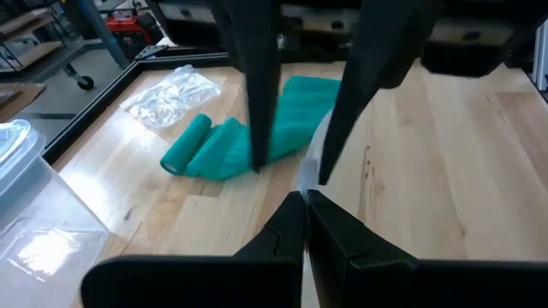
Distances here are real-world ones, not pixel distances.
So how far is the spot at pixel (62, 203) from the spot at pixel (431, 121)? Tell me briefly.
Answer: Approximately 0.452 metres.
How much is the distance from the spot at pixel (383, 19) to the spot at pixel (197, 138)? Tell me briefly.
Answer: I get 0.341 metres.
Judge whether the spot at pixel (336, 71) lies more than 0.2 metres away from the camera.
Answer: yes
